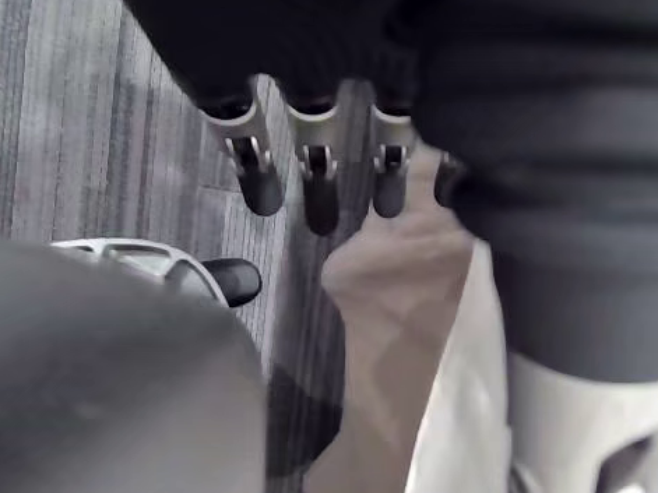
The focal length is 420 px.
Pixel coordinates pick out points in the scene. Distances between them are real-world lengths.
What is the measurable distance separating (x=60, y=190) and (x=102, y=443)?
0.530 metres

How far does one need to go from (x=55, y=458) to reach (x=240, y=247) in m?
0.503

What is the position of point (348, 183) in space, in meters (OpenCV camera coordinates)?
(0.031, -0.094, 0.640)

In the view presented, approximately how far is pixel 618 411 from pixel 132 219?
596 mm

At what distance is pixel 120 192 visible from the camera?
571mm

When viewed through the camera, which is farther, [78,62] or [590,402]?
[78,62]

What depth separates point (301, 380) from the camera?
2.062ft

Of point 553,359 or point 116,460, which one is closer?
point 553,359

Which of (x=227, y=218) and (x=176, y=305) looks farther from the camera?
(x=227, y=218)

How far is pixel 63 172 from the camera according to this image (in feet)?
1.836

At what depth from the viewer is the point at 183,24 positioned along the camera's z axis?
0.257 feet

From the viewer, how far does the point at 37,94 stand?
0.556 metres

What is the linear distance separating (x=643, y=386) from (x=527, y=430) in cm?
2.1

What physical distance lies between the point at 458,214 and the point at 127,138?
59.0 centimetres

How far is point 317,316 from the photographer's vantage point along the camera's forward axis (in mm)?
632

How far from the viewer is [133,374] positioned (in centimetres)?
13.7

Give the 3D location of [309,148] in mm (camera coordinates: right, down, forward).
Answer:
(-6, -33, 146)

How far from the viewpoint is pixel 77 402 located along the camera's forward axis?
4.71 inches

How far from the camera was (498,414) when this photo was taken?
0.154m

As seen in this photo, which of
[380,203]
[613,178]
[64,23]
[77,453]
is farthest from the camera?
[64,23]

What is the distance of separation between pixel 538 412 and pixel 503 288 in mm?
23

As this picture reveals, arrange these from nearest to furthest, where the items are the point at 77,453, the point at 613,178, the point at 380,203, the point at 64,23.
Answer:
the point at 613,178, the point at 77,453, the point at 380,203, the point at 64,23

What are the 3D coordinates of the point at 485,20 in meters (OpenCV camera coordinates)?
(0.019, -0.027, 0.050)
